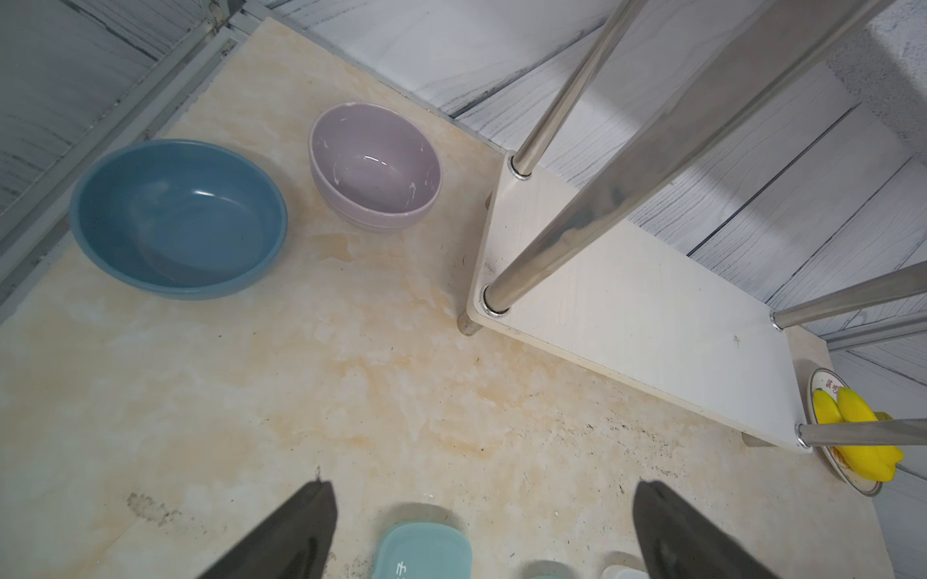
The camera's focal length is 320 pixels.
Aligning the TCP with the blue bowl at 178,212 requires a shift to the left.
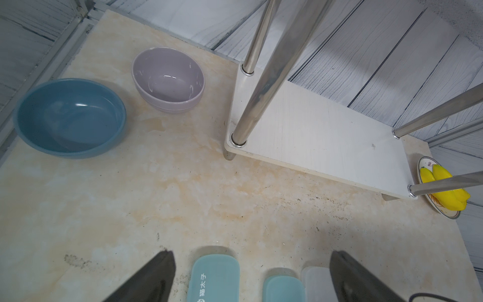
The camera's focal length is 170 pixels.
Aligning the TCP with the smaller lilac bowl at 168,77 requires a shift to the left.
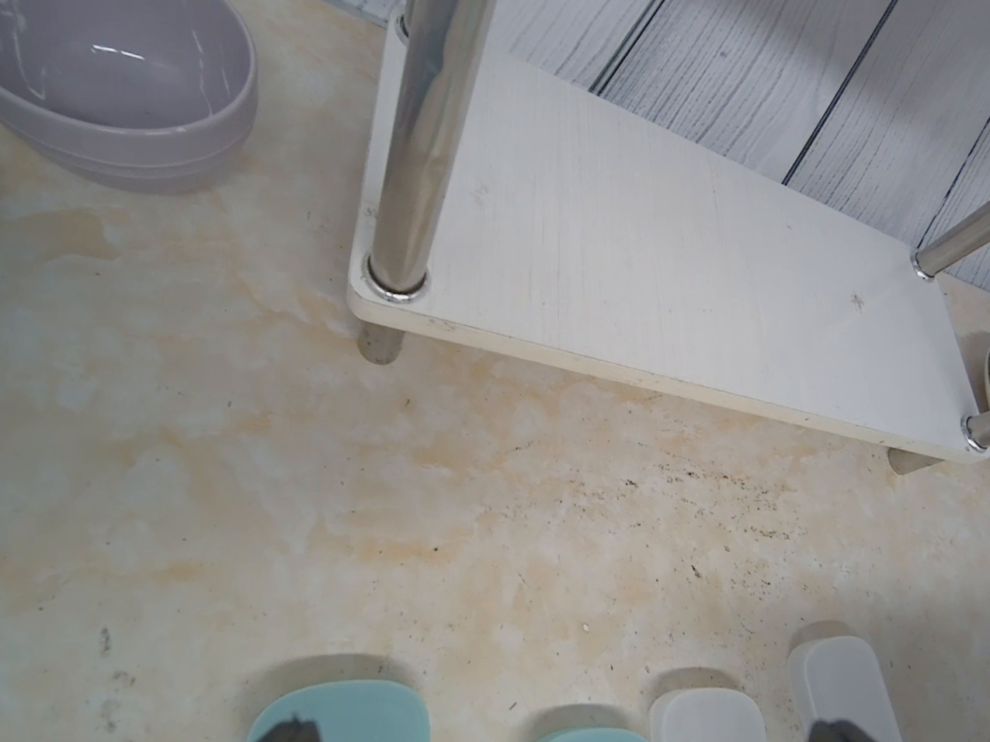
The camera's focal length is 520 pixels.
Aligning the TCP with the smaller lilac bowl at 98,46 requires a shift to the left.
